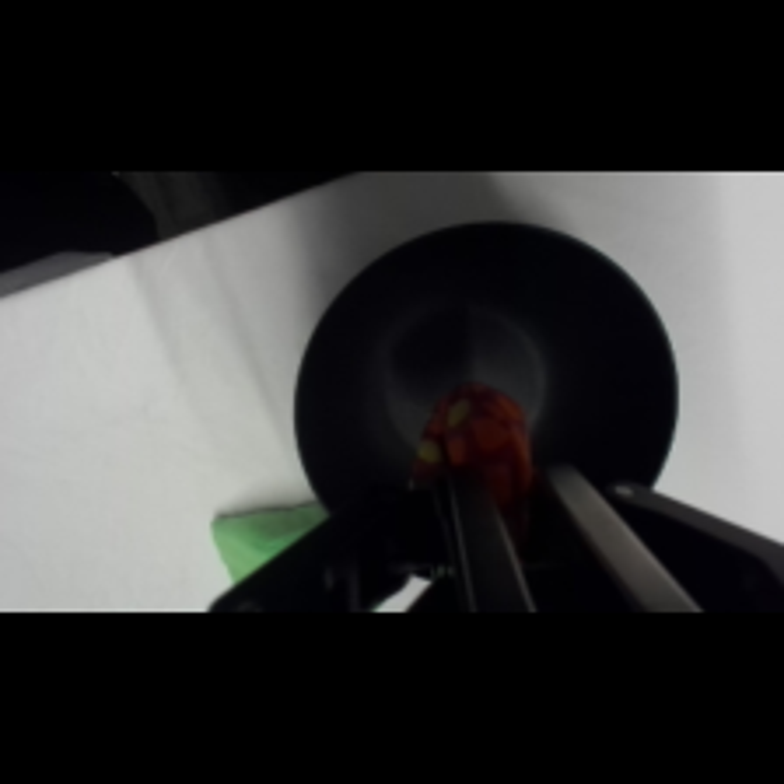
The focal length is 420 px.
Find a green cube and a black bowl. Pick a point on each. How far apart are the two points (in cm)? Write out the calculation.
Green cube: at (264, 533), depth ≈ 25.0 cm
Black bowl: at (376, 376), depth ≈ 24.7 cm
Offset in the image plane ≈ 11.4 cm
Depth offset = 25.0 − 24.7 = 0.3 cm
Straight-line distance = √(offset in the image plane² + depth offset²) = √(11.4² + 0.3²) = 11.4 cm
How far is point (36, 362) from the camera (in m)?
0.253
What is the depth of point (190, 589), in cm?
28.8
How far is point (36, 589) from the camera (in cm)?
29.0
